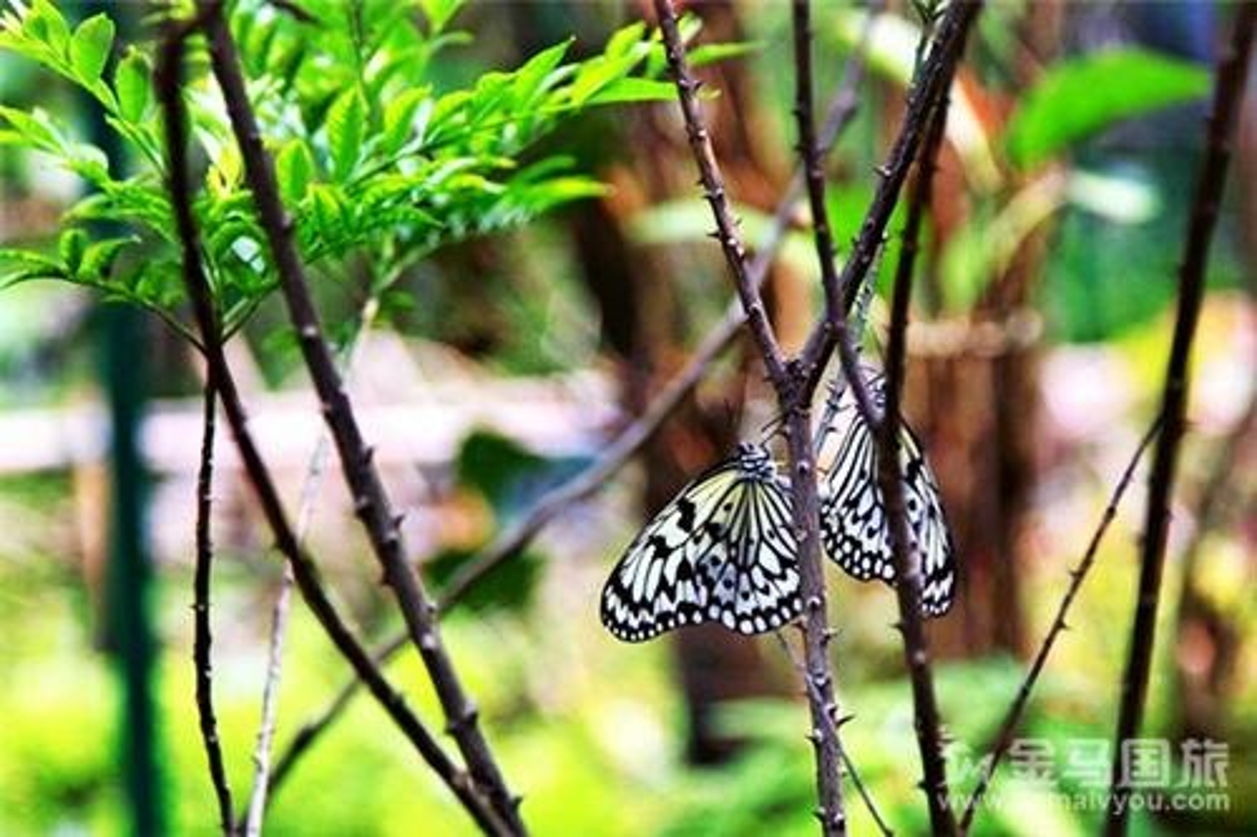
(1) Does the thin twig at (898, 498) or the black and white butterfly at (871, 519) sit farther from the camera?
Options: the thin twig | the black and white butterfly
Solution: the black and white butterfly
(2) What's the distance to the spot at pixel (348, 157) from the camera position?
Options: 64 cm | 100 cm
Solution: 100 cm
(3) What is the distance between the camera and the vertical branch at (285, 604)?
Options: 463 cm | 223 cm | 958 cm | 108 cm
Solution: 108 cm
(4) Work out how far the thin twig at (898, 498) is from the spot at pixel (348, 157).
Options: 52 cm | 12 cm | 25 cm
Solution: 25 cm
